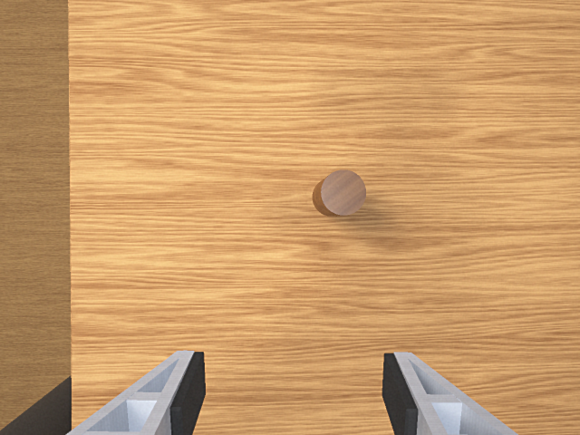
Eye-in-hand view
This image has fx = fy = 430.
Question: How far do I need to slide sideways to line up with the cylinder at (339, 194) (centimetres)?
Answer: 3.7 centimetres right

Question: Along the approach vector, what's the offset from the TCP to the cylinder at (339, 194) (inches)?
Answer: ~10.3 inches

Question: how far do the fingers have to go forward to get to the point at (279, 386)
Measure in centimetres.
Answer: ~28.8 centimetres

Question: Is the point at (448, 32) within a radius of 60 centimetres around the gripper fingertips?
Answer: yes

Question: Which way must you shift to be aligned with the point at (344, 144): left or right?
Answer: right

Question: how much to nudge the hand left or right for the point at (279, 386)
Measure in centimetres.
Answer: 1.4 centimetres left

